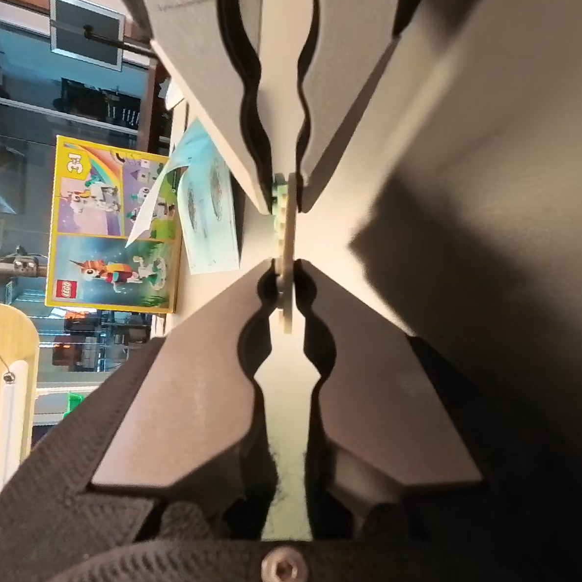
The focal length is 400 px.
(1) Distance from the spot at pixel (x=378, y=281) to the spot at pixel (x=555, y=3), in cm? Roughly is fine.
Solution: distance from the spot at pixel (x=555, y=3) to the spot at pixel (x=378, y=281) is roughly 8cm
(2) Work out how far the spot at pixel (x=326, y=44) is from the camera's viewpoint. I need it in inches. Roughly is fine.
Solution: The spot at pixel (x=326, y=44) is at a depth of 4in.
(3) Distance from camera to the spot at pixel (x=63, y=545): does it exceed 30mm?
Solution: Yes
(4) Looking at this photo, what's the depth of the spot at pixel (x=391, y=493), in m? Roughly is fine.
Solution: From where the picture was taken, the spot at pixel (x=391, y=493) is about 0.06m away.
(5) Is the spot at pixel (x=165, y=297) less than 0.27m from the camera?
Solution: No
